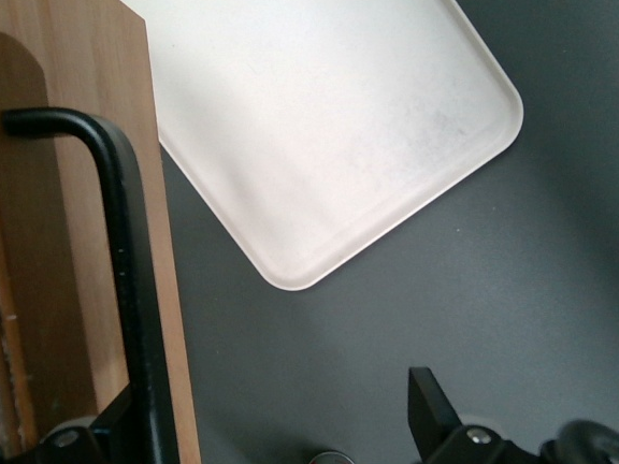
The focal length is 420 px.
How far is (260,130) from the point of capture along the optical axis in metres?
0.372

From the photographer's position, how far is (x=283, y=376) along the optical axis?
1.344ft

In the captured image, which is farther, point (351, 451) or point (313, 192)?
point (351, 451)

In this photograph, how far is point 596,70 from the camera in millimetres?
342

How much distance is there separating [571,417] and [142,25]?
1.567 feet

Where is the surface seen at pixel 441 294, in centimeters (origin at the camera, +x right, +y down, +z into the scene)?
(12.2, 5.8, 38.4)

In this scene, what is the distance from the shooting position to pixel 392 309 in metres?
0.390

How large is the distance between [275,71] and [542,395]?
0.391 m

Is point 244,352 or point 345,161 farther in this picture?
point 244,352

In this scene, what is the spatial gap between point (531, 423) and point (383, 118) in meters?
0.324

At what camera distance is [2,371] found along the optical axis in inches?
4.20

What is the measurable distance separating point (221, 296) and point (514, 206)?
28.2cm

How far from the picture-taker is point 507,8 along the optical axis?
340 mm

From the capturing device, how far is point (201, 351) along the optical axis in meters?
0.413

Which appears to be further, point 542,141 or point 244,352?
point 244,352

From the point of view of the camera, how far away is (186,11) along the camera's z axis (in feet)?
1.183

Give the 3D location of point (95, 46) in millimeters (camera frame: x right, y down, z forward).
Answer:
(-87, -75, 166)
